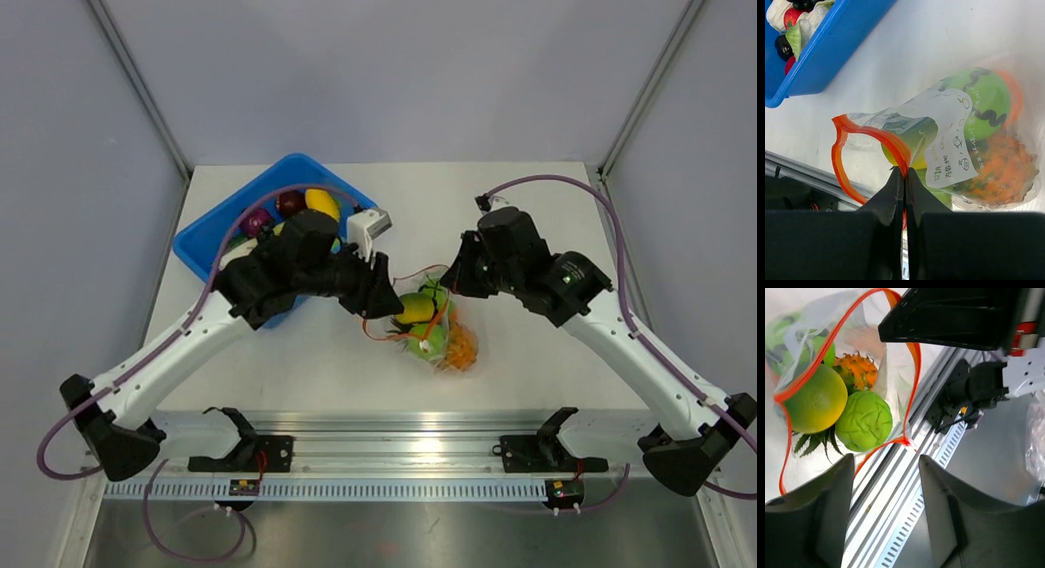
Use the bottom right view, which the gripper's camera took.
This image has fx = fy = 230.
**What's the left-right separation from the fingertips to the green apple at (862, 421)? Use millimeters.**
Looks like 31 millimeters to the left.

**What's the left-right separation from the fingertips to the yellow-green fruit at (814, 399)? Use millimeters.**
Looks like 74 millimeters to the left.

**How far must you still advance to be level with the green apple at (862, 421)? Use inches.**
Around 4 inches to go.

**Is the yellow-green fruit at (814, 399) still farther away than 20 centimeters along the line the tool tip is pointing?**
Nope

